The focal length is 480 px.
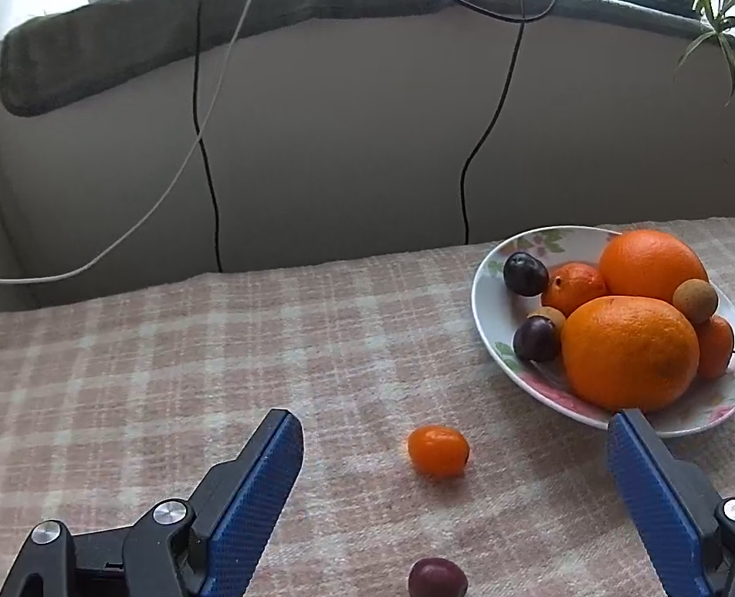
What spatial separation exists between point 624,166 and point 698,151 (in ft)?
0.447

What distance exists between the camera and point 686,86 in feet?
1.422

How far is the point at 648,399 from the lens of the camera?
0.186m

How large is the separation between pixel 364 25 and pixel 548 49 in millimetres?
182

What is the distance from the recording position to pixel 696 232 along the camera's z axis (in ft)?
1.225

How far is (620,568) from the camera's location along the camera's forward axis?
16.2 centimetres

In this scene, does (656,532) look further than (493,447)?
No

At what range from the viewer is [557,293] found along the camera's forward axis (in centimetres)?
25.8

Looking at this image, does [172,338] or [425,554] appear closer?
[425,554]

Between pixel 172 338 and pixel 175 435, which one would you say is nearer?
pixel 175 435

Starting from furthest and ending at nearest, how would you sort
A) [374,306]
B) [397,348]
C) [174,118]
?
[174,118] > [374,306] > [397,348]

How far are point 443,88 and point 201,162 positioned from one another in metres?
0.227

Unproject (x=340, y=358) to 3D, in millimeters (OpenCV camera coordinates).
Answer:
(-16, 34, 271)

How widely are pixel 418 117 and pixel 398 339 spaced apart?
0.761ft

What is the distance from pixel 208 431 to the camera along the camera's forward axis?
9.12 inches

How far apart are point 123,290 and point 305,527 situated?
366 millimetres

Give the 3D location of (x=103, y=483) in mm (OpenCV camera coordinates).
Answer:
(-140, 93, 205)

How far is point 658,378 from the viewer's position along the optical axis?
0.180 meters

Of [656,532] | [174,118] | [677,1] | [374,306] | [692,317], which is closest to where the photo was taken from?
[656,532]

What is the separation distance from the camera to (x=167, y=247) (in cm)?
43.8

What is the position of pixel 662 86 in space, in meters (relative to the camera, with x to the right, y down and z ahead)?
(0.330, -0.249, 0.431)

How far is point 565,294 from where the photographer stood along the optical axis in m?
0.254

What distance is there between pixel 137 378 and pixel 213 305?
0.237 ft
